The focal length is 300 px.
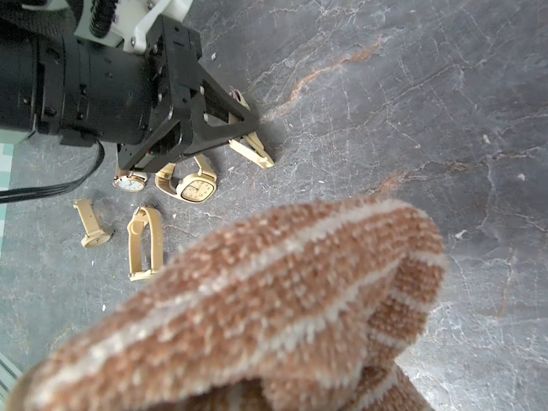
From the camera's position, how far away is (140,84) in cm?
19.3

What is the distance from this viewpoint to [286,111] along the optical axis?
0.894ft

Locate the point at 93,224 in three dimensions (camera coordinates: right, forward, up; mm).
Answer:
(-220, 379, -21)

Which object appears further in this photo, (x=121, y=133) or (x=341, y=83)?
(x=341, y=83)

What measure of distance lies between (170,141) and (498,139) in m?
0.220

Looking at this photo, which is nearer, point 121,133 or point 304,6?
point 121,133

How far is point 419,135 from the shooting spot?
21.3cm

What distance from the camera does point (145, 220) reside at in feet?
1.172

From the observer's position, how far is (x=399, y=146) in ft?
0.719

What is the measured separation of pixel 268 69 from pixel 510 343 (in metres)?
0.271

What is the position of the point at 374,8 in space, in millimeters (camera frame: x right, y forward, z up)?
(81, 235, 147)

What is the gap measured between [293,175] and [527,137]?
165mm

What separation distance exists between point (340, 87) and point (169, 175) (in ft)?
0.670

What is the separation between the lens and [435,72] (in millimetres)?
209

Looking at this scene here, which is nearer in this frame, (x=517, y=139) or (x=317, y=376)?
(x=317, y=376)

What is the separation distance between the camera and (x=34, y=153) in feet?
1.751

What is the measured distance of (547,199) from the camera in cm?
17.3

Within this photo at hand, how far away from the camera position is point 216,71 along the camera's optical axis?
12.59 inches

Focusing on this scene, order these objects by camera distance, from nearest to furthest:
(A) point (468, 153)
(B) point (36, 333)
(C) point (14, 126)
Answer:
(C) point (14, 126) < (A) point (468, 153) < (B) point (36, 333)

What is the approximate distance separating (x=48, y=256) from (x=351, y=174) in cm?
49.2

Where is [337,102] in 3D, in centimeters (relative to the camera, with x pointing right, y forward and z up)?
(5.3, 24.7, 8.0)

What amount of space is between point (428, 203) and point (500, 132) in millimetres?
60

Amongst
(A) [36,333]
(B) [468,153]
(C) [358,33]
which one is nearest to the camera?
(B) [468,153]
